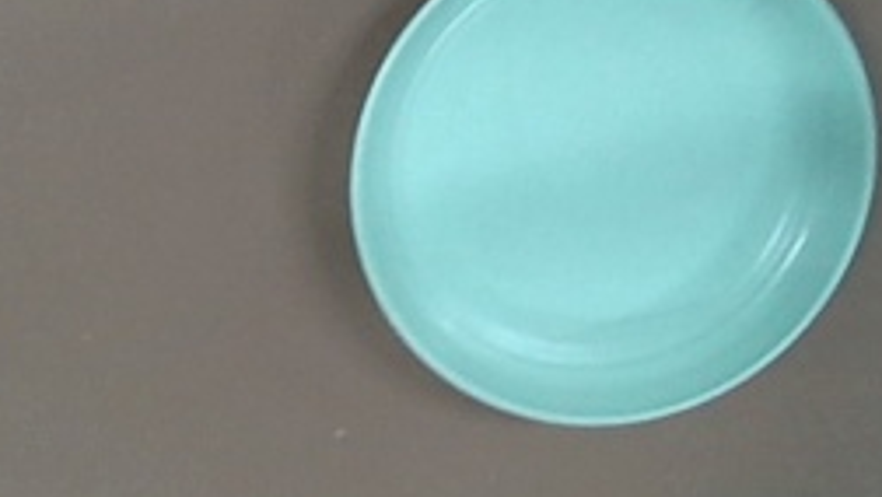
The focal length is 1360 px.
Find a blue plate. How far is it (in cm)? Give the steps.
Location: (614, 152)
Endpoints: (355, 169), (873, 169)
Apparent size = 873 − 355 = 518 px
Actual size ≈ 19.5 cm
Depth = focal length × actual size ÷ apparent size = 1360 × 19.5 ÷ 518 = 51.2 cm
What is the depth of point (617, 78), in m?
0.512
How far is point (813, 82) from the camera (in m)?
0.509
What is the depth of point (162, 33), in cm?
49.9
